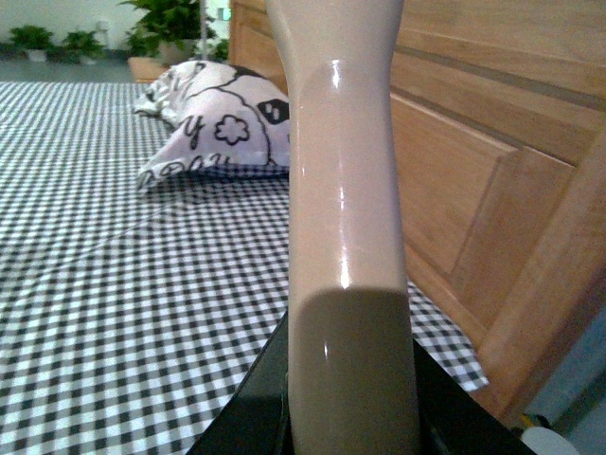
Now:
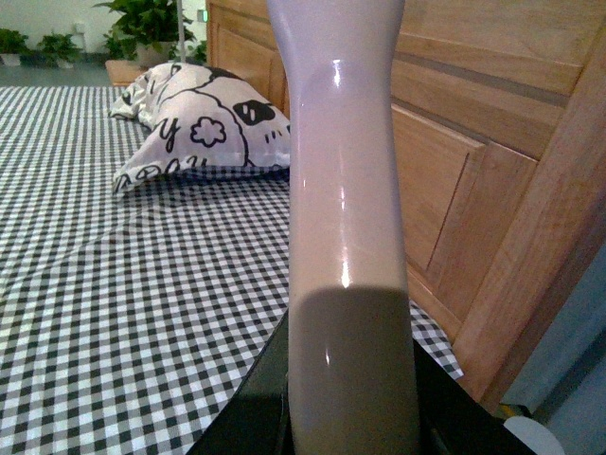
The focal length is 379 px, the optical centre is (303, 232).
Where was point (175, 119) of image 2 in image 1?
[200, 117]
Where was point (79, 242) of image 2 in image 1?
[104, 236]
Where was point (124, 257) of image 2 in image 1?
[148, 252]
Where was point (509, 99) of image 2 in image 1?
[546, 102]
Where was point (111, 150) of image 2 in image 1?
[135, 146]
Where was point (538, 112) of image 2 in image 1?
[577, 117]
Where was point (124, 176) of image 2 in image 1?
[148, 172]
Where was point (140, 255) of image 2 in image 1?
[163, 251]
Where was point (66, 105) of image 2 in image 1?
[91, 101]
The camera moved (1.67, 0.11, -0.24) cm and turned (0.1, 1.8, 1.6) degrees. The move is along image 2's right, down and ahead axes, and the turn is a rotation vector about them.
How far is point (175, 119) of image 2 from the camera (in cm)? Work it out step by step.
In image 1: (200, 117)
Lens distortion: small
Corrected for the turn = (200, 117) rotated by (-0.1, -1.8, -1.6) degrees = (184, 120)
Parallax in x = 184 - 175 = 9 px, too small to triangulate
Depth ≈ 69.5 cm
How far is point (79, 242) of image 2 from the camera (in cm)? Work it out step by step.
In image 1: (104, 236)
Lens distortion: small
Corrected for the turn = (104, 236) rotated by (-0.1, -1.8, -1.6) degrees = (89, 243)
Parallax in x = 89 - 79 = 10 px
Pixels from centre = 89 - 303 = -214 px
Depth = (focal length · move right - pixels from centre · move ahead) / parallax = (379 · 1.67 - (-214) · (-0.24)) / 10 = (632.93 - 51.36) / 10 = 581.57 / 10 = 58.2 cm
